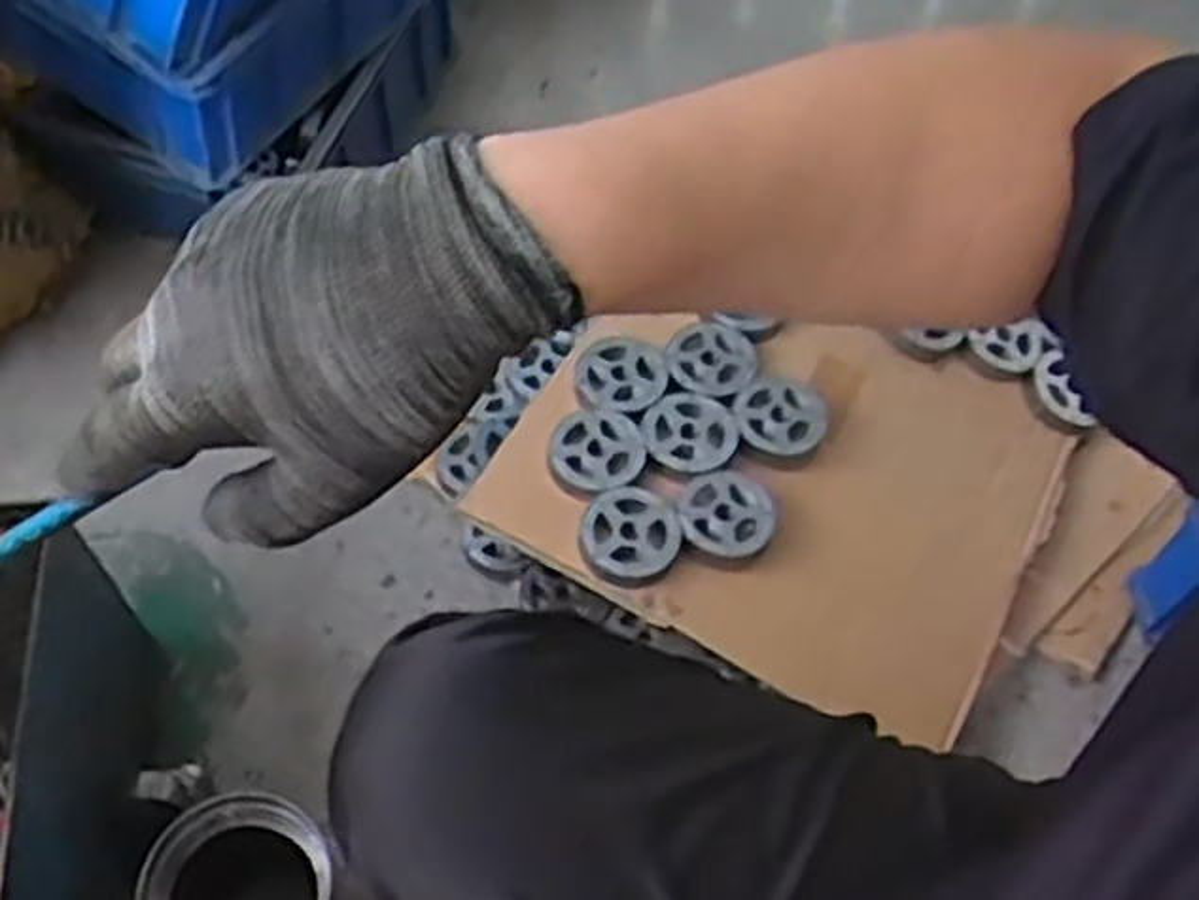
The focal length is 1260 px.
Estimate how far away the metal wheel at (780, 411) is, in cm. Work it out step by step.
Edge pixels: (732, 411), (828, 411)
Real span ≈ 8.0 cm
Span in the image = 828 - 732 = 96 px
Distance = focal length * real span / span in the image = 1260 * 8.0 / 96 = 105.0 cm
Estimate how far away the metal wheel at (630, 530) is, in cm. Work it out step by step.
Edge pixels: (578, 535), (682, 535)
Real span ≈ 8.2 cm
Span in the image = 682 - 578 = 104 px
Distance = focal length * real span / span in the image = 1260 * 8.2 / 104 = 99.3 cm
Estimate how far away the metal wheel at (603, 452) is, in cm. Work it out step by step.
Edge pixels: (547, 453), (647, 453)
Real span ≈ 8.2 cm
Span in the image = 647 - 547 = 100 px
Distance = focal length * real span / span in the image = 1260 * 8.2 / 100 = 103.3 cm
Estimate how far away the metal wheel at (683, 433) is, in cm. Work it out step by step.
Edge pixels: (640, 432), (739, 432)
Real span ≈ 8.2 cm
Span in the image = 739 - 640 = 99 px
Distance = focal length * real span / span in the image = 1260 * 8.2 / 99 = 104.4 cm
